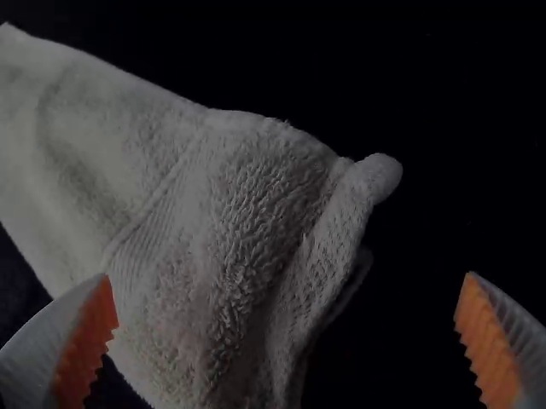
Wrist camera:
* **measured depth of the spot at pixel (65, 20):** 11 in
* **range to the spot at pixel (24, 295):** 10 in
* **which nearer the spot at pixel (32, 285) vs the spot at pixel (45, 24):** the spot at pixel (32, 285)
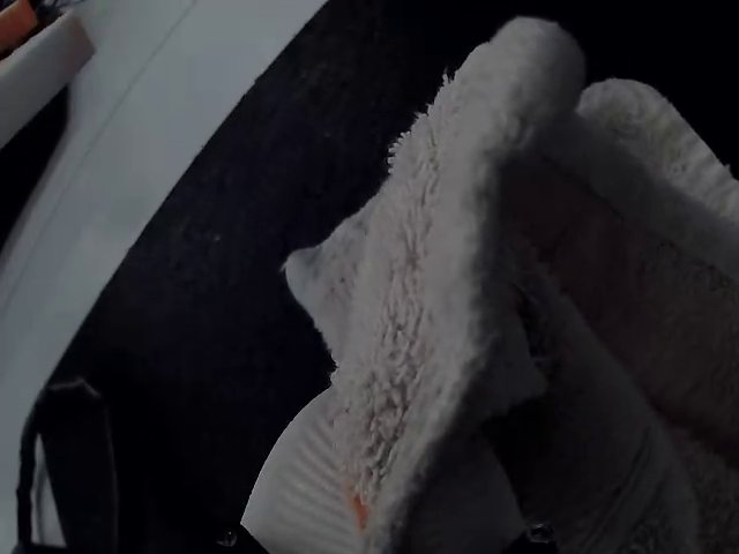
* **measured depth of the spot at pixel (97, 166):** 18 in
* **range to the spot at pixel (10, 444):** 18 in
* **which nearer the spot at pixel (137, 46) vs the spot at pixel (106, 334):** the spot at pixel (106, 334)
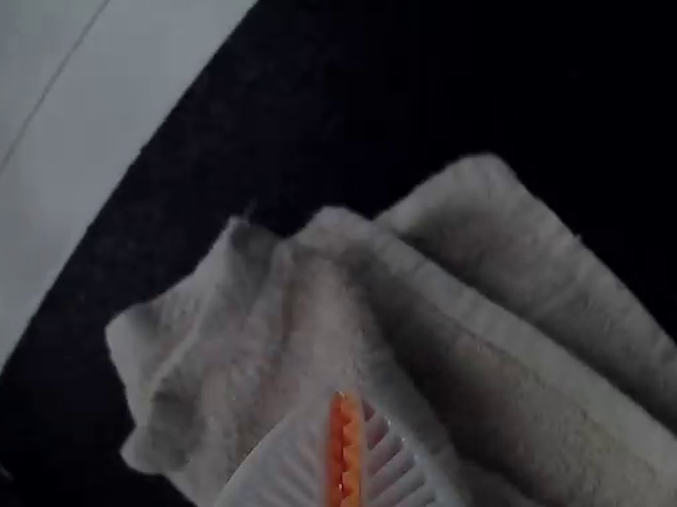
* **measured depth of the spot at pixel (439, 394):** 8 in
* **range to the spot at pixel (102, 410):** 13 in
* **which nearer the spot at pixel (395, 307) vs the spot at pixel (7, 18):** the spot at pixel (395, 307)
